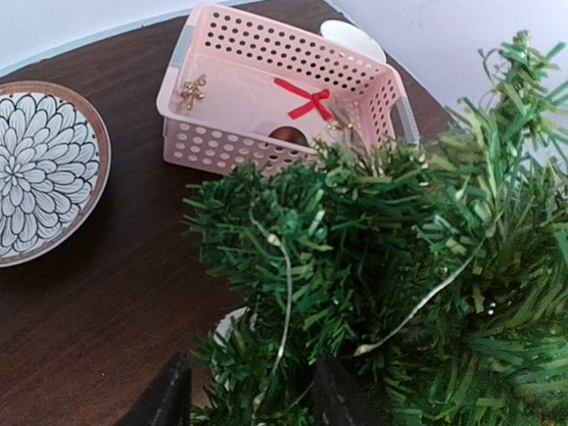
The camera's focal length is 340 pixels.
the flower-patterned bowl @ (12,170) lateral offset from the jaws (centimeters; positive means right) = -23.8
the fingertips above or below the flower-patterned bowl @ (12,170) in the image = below
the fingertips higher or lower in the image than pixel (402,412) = higher
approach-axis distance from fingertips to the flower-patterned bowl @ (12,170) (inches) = 8.0
